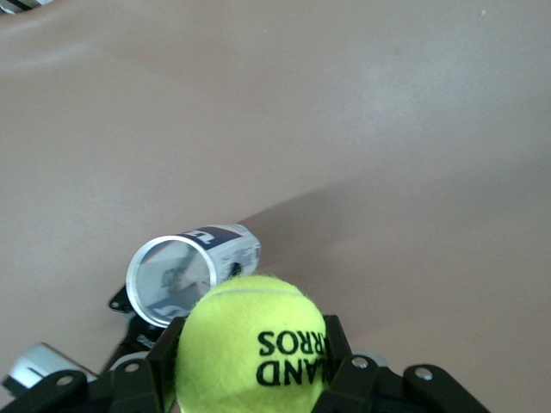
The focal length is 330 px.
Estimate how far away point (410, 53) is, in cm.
42.5
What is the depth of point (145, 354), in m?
0.126
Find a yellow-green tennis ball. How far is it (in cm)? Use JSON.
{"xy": [251, 356], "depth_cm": 11.2}
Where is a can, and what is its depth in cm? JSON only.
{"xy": [175, 268], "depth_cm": 28.9}
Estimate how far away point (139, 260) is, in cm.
25.6
